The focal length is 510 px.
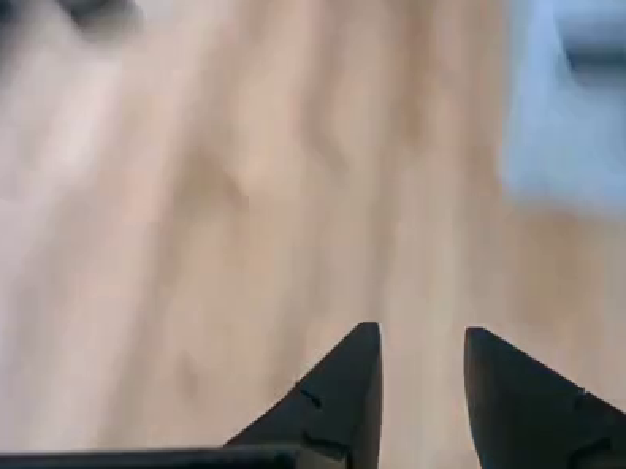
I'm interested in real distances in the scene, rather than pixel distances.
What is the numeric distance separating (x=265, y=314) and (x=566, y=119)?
289mm

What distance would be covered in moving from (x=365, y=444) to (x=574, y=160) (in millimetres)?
380

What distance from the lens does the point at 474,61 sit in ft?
1.49

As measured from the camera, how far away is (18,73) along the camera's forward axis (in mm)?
553

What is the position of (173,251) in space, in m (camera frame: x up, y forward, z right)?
(-0.014, 0.418, -0.107)

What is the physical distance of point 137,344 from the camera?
15.15 inches

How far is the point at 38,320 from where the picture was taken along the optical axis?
411 mm

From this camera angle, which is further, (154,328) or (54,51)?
(54,51)

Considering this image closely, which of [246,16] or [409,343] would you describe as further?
[246,16]

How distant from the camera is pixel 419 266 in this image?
37.0 centimetres

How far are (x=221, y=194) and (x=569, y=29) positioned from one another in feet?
1.14

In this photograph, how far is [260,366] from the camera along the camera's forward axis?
14.07 inches

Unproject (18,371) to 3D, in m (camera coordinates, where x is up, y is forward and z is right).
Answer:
(-0.099, 0.393, -0.210)

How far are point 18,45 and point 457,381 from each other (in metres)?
0.55

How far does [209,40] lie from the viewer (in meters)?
0.53

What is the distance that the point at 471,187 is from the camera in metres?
0.39

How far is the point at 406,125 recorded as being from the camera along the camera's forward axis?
0.43m

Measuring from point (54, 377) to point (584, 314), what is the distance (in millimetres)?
375

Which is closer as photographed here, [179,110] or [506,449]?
[506,449]

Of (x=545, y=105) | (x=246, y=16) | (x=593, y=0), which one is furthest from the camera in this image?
(x=246, y=16)

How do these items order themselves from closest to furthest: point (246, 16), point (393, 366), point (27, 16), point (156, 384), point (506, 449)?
point (506, 449) → point (393, 366) → point (156, 384) → point (246, 16) → point (27, 16)

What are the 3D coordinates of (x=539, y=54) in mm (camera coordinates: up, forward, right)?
(161, 442, 203)

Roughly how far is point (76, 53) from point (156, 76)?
0.10m
